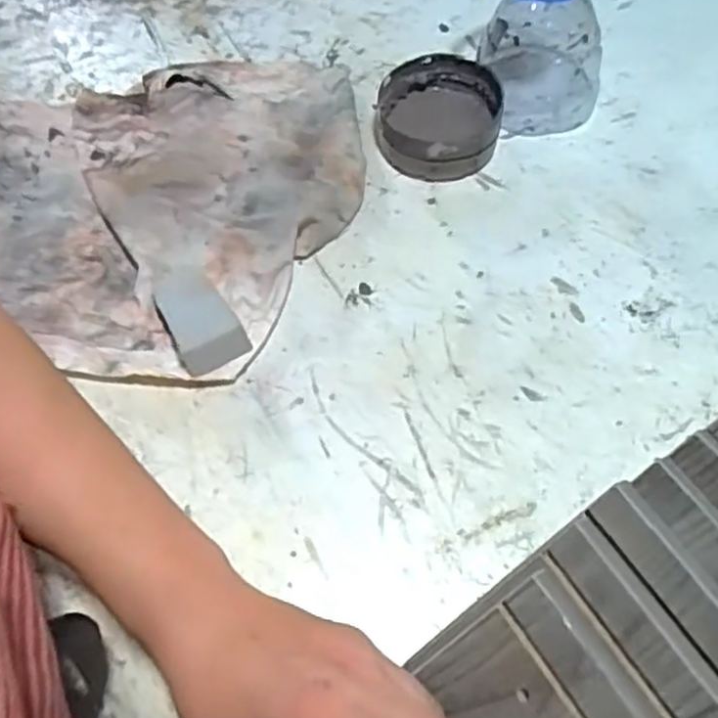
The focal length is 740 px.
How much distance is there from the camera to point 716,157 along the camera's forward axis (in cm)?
54.8

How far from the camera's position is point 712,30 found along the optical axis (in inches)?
24.71

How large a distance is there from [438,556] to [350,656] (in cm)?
11.6

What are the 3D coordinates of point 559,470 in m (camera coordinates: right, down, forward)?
(0.118, 0.063, 0.434)

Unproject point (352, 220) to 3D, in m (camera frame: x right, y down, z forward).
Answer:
(-0.004, -0.100, 0.516)

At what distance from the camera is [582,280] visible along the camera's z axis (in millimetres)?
496

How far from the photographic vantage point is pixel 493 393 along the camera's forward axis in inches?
17.98

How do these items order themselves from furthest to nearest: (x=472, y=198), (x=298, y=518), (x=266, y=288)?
(x=472, y=198)
(x=266, y=288)
(x=298, y=518)

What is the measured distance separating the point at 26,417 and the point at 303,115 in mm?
321

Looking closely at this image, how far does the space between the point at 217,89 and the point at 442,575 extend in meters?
0.400

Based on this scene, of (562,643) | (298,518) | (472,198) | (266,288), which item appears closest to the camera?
(562,643)

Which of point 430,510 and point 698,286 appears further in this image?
point 698,286

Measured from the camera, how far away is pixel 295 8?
2.121 ft

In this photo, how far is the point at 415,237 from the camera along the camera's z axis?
51.7 centimetres

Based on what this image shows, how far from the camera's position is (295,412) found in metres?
0.456

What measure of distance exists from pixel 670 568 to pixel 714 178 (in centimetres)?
35.1

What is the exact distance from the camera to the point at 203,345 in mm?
445

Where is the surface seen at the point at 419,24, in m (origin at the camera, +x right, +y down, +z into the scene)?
(0.054, -0.297, 0.629)

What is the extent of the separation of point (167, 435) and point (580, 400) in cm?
25.2

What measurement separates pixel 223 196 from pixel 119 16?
0.256m

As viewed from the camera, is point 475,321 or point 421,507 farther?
point 475,321

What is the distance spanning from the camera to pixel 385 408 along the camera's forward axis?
45.4 cm
